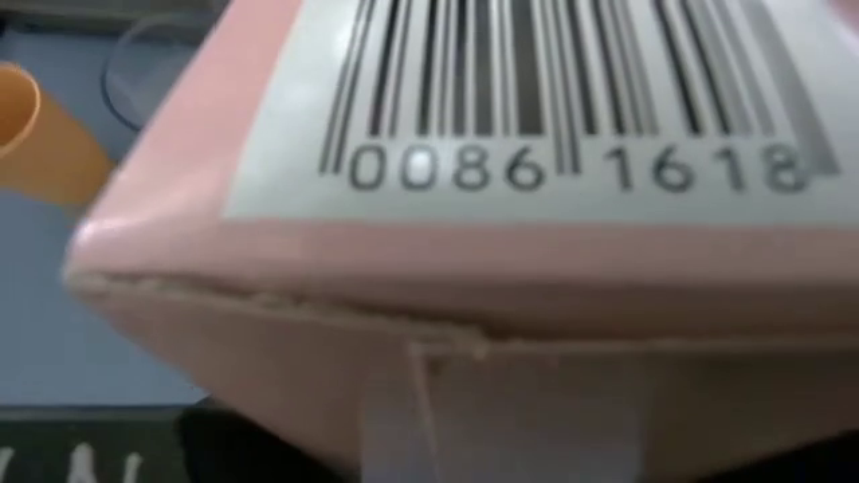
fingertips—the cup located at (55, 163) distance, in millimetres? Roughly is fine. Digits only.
358
